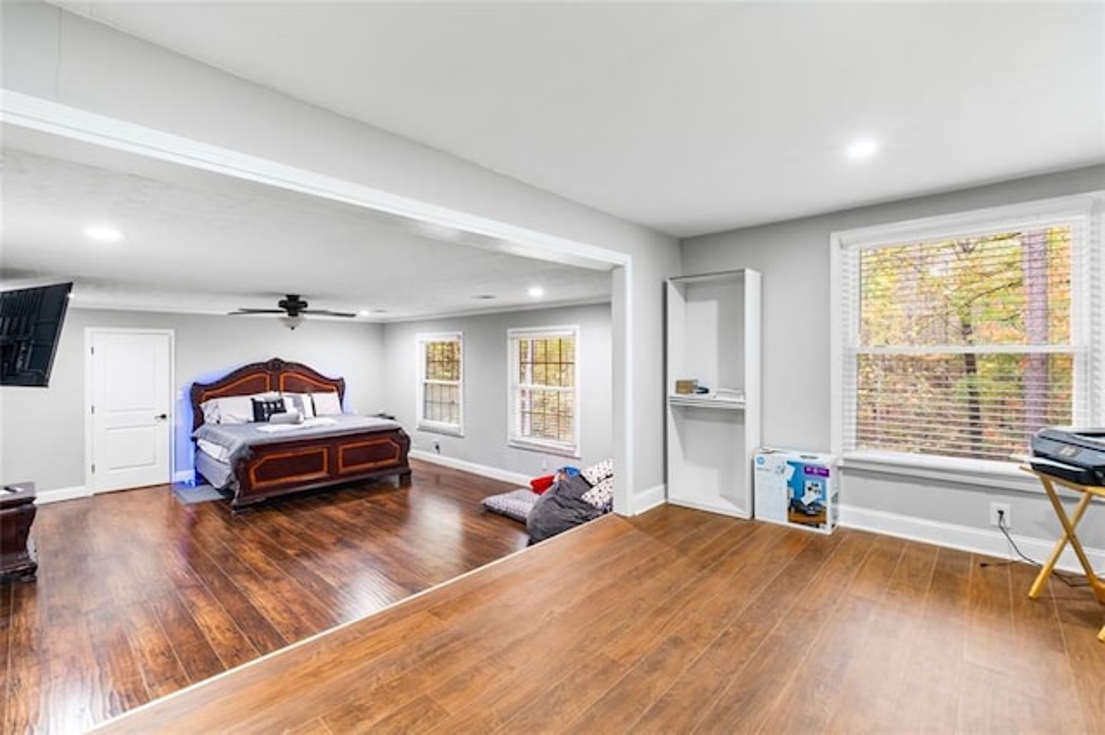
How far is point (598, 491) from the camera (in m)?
4.377
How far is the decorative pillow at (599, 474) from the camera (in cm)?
460.9
